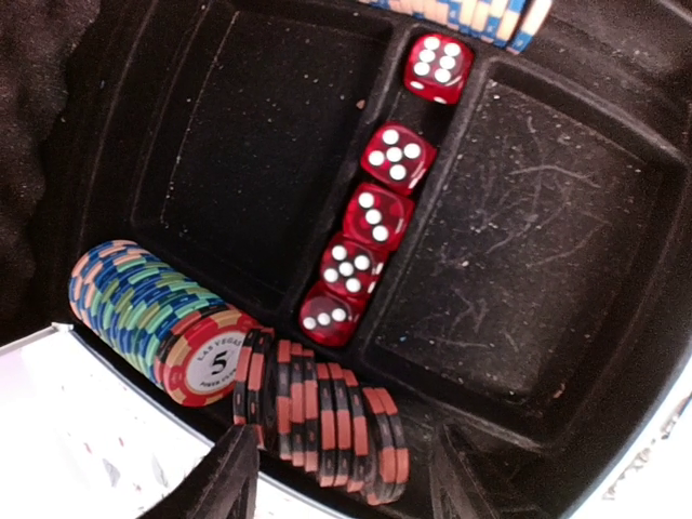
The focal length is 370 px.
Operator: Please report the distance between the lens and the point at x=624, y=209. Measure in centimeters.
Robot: 9.2 cm.
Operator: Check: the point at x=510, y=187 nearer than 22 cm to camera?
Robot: Yes.
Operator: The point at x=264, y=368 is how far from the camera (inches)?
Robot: 3.8 in.
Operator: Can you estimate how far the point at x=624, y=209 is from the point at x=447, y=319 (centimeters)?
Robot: 6.8 cm.
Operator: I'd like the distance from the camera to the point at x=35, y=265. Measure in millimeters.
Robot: 114 mm.
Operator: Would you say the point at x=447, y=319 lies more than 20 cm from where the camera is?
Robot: No.
